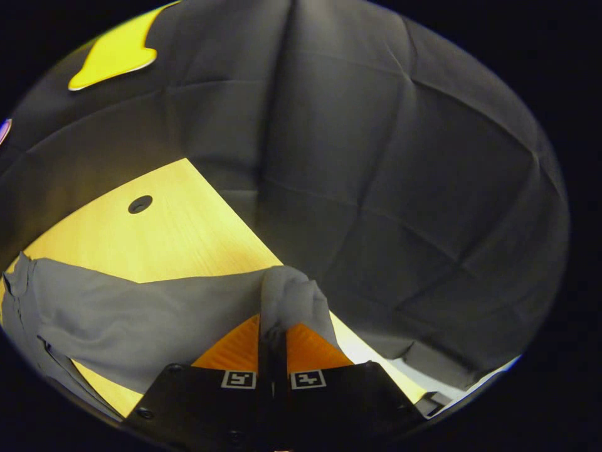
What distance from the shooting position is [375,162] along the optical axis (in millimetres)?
381

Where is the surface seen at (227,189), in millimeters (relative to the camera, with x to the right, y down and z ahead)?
(-197, -115, 509)

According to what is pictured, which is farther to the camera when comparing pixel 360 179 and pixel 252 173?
pixel 252 173

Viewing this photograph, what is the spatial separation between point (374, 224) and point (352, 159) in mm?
175

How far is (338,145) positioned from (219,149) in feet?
0.89

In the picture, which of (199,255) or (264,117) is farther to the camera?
(264,117)

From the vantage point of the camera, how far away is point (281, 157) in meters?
0.47

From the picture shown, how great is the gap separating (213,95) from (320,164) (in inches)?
11.29

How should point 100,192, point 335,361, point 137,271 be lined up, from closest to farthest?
point 335,361
point 137,271
point 100,192

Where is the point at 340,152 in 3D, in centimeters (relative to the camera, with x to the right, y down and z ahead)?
(9.0, -17.6, 40.1)

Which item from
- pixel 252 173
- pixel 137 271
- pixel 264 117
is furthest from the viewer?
pixel 252 173

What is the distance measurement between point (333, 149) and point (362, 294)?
48.0 cm

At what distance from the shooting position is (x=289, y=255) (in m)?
0.63

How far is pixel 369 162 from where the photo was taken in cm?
38.7

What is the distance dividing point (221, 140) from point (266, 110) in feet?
0.47

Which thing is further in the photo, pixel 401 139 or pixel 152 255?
pixel 401 139

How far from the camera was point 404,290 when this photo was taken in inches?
19.90

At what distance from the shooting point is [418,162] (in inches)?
13.26

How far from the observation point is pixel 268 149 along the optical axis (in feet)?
1.56

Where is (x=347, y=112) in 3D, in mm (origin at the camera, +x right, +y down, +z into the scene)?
(106, -259, 343)

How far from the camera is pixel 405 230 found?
425 millimetres

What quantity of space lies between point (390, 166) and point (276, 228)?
14.86 inches

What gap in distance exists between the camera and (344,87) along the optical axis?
1.015 feet
